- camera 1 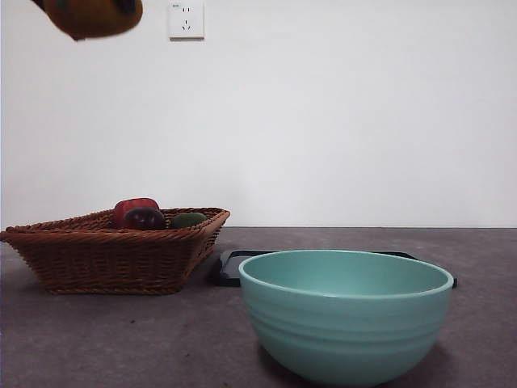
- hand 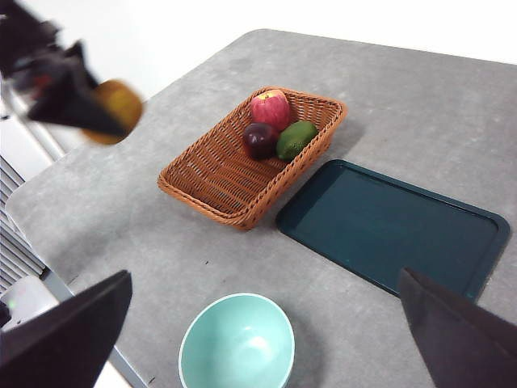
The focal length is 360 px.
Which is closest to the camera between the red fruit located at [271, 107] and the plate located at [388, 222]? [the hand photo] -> the plate
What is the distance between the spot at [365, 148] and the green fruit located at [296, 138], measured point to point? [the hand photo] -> 125mm
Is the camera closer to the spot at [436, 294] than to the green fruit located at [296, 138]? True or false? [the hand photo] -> true
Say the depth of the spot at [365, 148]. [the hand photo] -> 601mm
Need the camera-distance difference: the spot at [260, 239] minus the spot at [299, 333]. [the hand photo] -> 100mm
